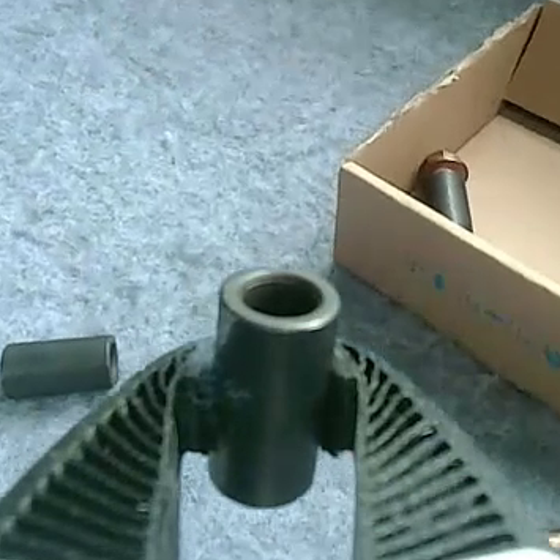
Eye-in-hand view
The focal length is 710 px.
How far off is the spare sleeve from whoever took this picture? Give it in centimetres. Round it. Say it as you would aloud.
Twenty-three centimetres.
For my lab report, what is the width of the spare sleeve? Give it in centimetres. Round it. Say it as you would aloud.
Two centimetres.
